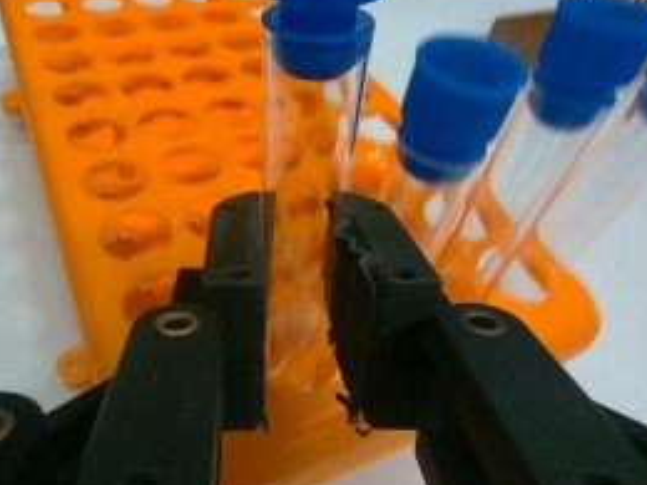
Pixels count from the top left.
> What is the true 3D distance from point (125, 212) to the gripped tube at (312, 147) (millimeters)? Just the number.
88
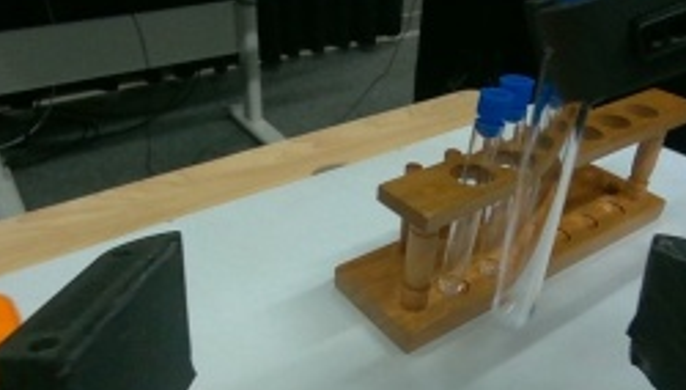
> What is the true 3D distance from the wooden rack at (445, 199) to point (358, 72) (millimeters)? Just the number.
2237
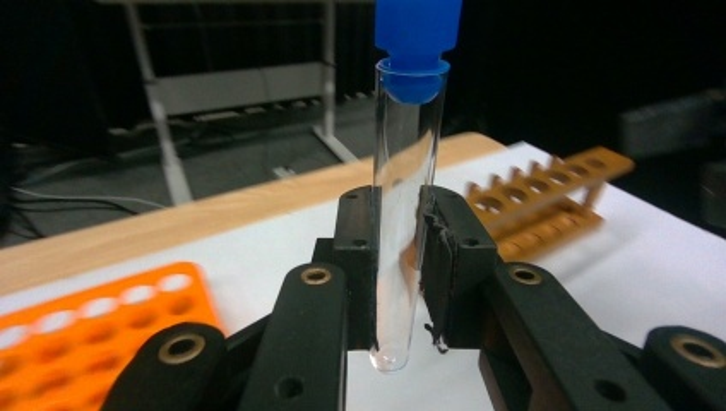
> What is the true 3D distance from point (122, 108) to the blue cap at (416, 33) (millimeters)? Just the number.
2217
